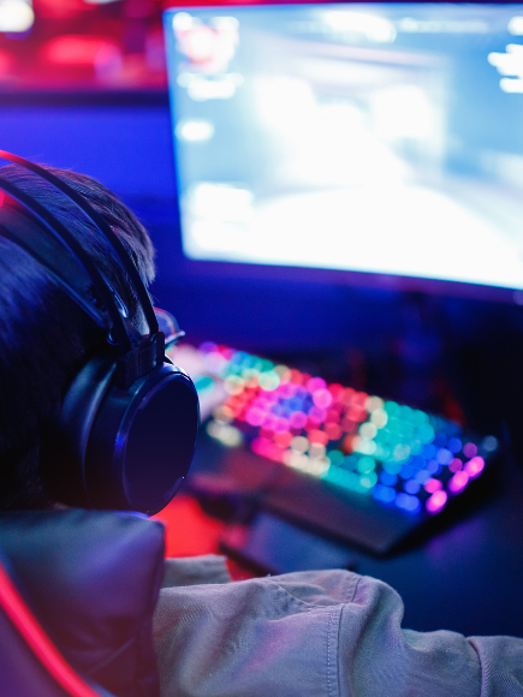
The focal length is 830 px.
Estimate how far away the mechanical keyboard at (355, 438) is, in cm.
90.2
